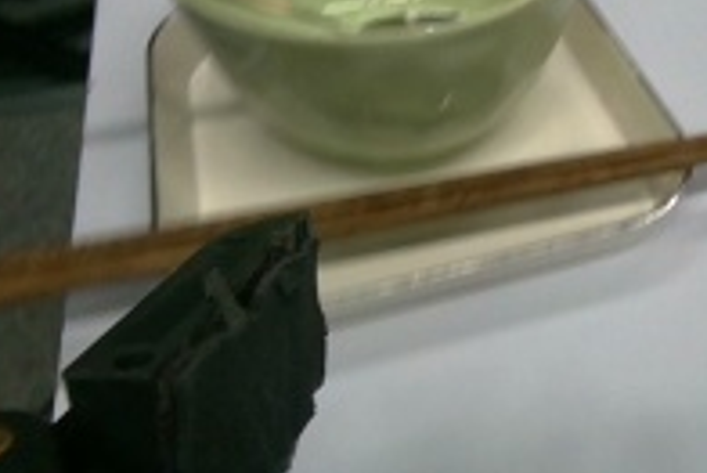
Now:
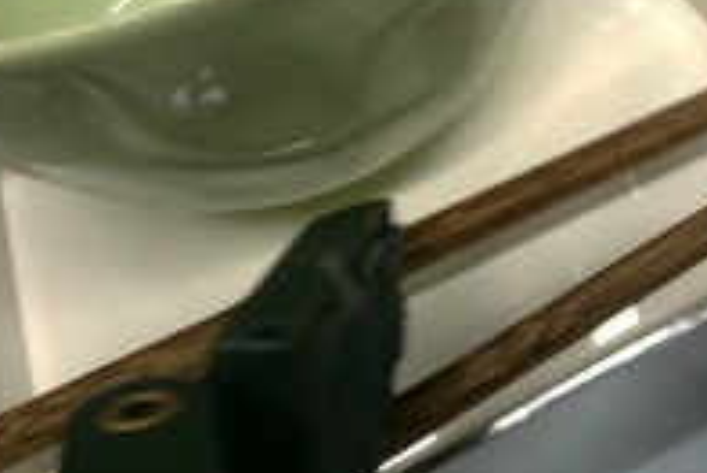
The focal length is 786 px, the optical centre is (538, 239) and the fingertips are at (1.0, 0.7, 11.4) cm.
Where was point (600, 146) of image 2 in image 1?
[549, 163]
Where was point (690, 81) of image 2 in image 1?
[602, 153]
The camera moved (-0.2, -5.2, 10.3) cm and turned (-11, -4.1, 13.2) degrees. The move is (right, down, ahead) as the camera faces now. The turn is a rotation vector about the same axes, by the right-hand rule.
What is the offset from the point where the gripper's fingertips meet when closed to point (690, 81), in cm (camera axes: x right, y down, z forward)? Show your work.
Same point in image 1: (602, 153)
Lens distortion: small
Corrected for the turn = (602, 153) rotated by (11, 4.1, -13.2) degrees = (622, -25)
Parallax in y = -25 - 81 = -106 px
Pixels from centre = -25 - 239 = -264 px
Depth = (focal length * move down - pixels from centre * move ahead) / parallax = (786 * (-5.2) - (-264) * 10.3) / (-106) = (-4087.2 - (-2719.2)) / (-106) = -1368 / (-106) = 12.9 cm
Right of the camera = (x - centre x) * depth / focal length = (690 - 538) * 12.9 / 786 = 2.5 cm
Down from the camera = (y - centre y) * depth / focal length = (81 - 239) * 12.9 / 786 = -2.6 cm
From the fingertips = (right, down, depth) - fingertips = (2.5, -2.6, 12.9) - (1.0, 0.7, 11.4) = (1.5, -3.3, 1.5) cm
Would the fingertips close on that exact spot? no
